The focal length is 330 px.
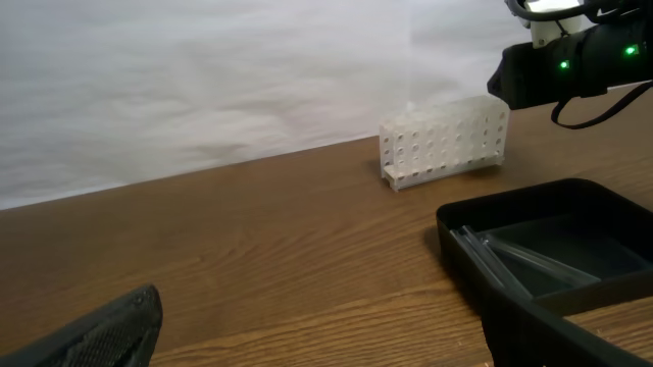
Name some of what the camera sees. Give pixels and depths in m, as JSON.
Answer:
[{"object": "plain white wall", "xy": [204, 83], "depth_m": 0.559}]

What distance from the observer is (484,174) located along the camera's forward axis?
0.483 metres

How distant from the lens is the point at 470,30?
596mm

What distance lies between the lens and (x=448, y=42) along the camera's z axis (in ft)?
1.965

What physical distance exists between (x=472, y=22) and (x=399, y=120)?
29.2 centimetres

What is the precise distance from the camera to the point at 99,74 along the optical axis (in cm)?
52.8

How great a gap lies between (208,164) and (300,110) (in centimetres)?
20.2

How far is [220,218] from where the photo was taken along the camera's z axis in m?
0.474

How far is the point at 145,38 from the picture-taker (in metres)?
0.515

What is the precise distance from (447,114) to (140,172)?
1.774ft

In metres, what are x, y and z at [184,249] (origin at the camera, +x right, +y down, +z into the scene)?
(-0.173, 0.083, 0.423)

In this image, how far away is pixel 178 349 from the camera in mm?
296

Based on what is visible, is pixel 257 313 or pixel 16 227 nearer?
pixel 257 313

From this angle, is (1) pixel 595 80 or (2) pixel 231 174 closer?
(1) pixel 595 80

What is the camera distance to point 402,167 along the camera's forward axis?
18.38 inches

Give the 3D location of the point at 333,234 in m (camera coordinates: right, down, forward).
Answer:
(0.017, 0.062, 0.407)

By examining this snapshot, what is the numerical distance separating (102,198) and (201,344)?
419 mm
